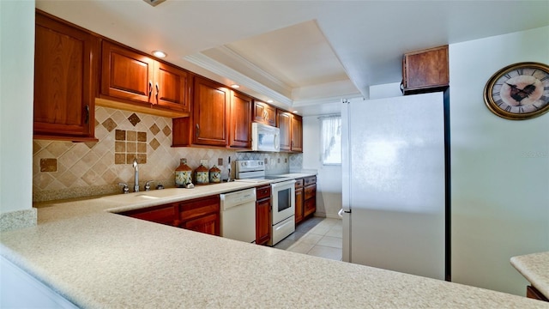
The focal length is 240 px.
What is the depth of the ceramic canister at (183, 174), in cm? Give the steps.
Edges: (183, 158), (183, 187)
Physical size ≈ 31.0 cm
Apparent size = 187 - 158 = 29 px
Distance = focal length · physical size / apparent size = 240 · 31.0 / 29 = 256.6 cm
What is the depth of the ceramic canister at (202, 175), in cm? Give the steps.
Edges: (201, 163), (201, 184)
Physical size ≈ 23.9 cm
Apparent size = 184 - 163 = 21 px
Distance = focal length · physical size / apparent size = 240 · 23.9 / 21 = 273.1 cm
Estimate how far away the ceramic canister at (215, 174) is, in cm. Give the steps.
Edges: (215, 165), (215, 183)
Physical size ≈ 22.1 cm
Apparent size = 183 - 165 = 18 px
Distance = focal length · physical size / apparent size = 240 · 22.1 / 18 = 294.7 cm
